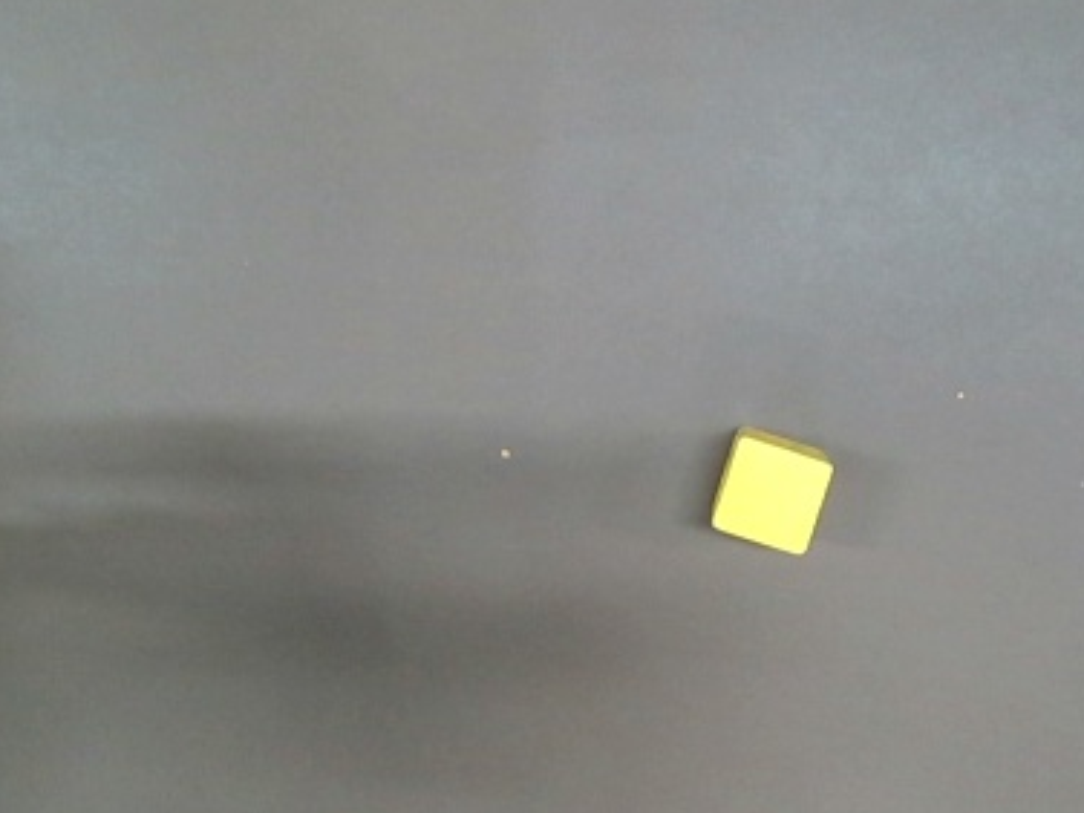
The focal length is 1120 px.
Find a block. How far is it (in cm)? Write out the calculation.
Location: (774, 491)
Edges: (755, 543), (788, 438)
Apparent size = √((788 - 755)² + (543 - 438)²) = 110 px
True size ≈ 5.6 cm
Depth = focal length · true size / apparent size = 1120 · 5.6 / 110 = 57.0 cm
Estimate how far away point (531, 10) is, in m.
0.58
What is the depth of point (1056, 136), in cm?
57.9
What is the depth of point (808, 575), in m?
0.62
